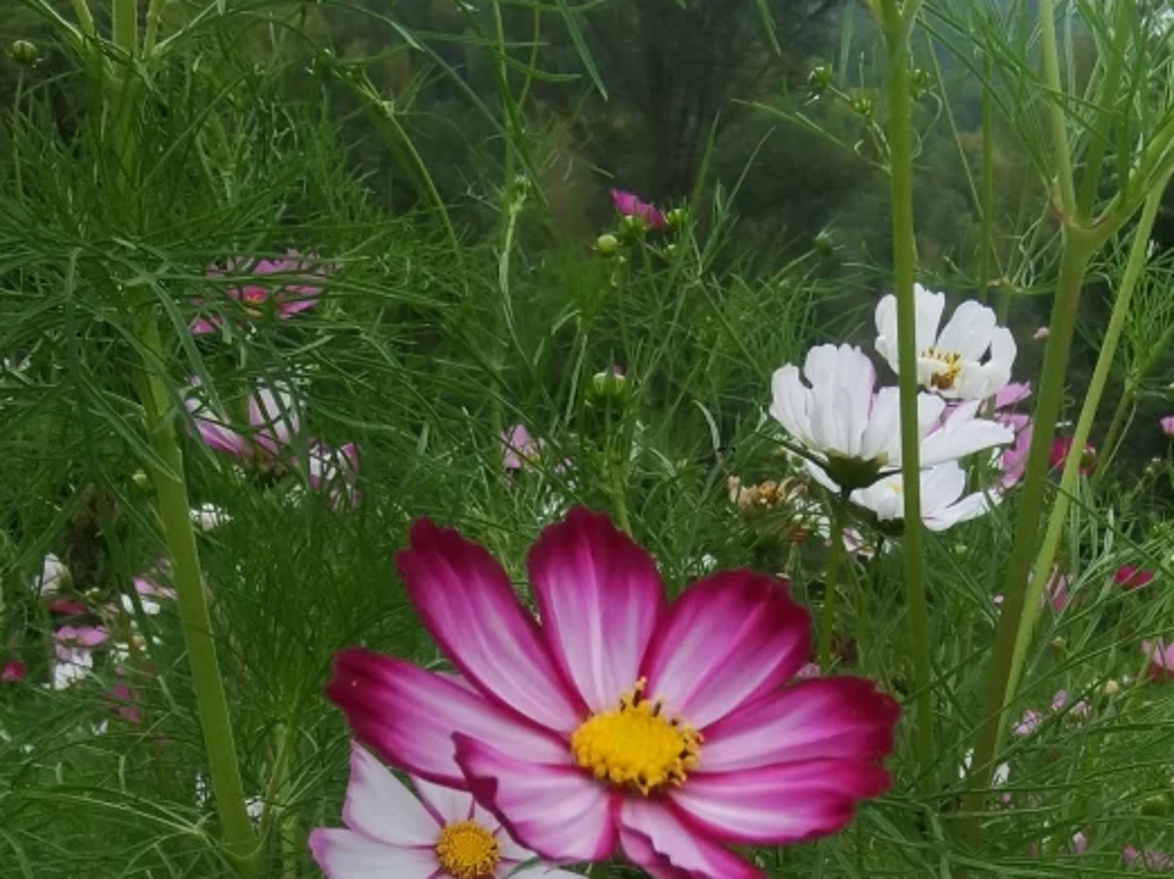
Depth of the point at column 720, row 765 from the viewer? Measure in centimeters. 35.9
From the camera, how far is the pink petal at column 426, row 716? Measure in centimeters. 34.1
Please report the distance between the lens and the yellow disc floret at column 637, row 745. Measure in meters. 0.349
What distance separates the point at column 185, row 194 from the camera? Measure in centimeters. 44.4
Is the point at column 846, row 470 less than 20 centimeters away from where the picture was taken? No.
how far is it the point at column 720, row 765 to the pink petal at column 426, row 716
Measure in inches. 1.8
